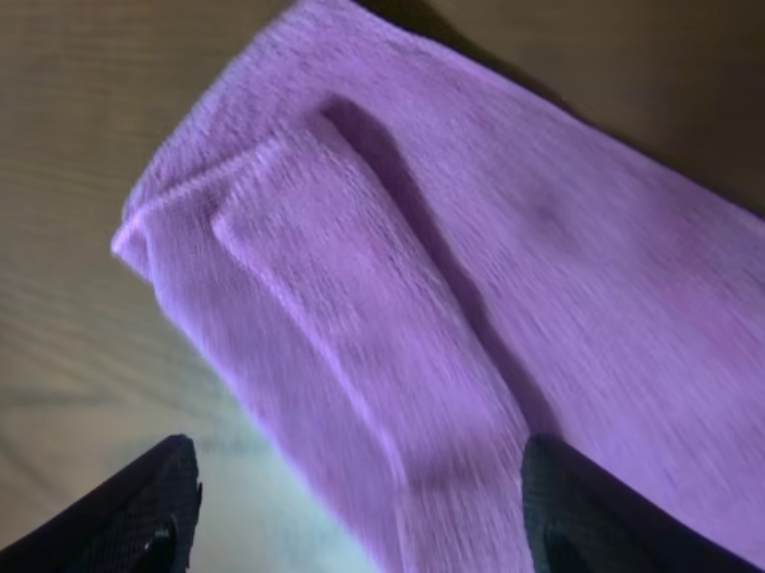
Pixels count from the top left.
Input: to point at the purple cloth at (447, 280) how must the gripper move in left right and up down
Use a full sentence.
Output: The end effector points straight at the purple cloth after shifting 31 mm to the right and 2 mm up.
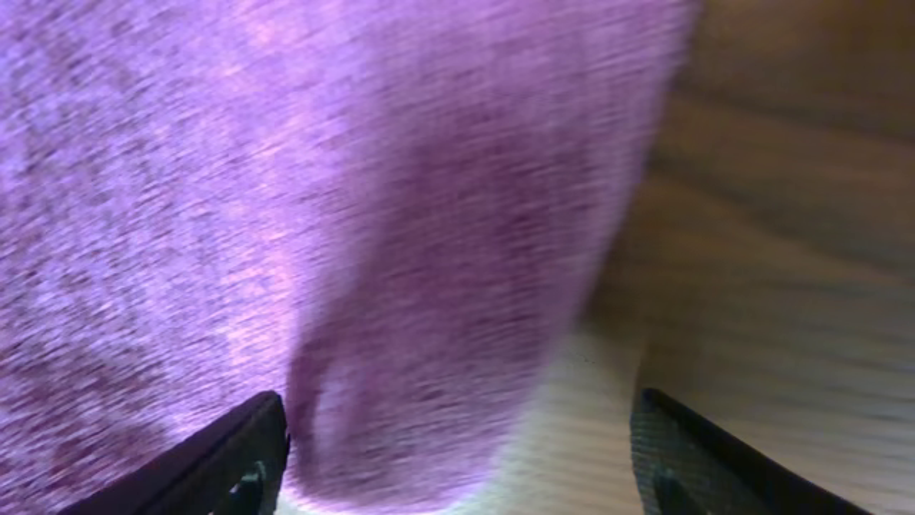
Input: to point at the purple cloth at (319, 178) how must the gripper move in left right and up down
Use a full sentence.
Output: The end effector points straight at the purple cloth after shifting 27 mm to the left and 47 mm up.
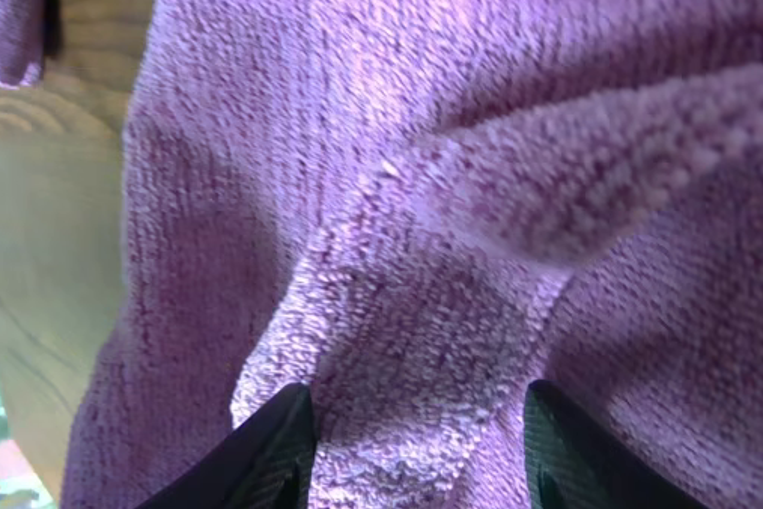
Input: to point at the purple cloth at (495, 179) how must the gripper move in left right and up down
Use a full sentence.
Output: The end effector points straight at the purple cloth at (495, 179) after shifting 14 mm to the right and 45 mm up.
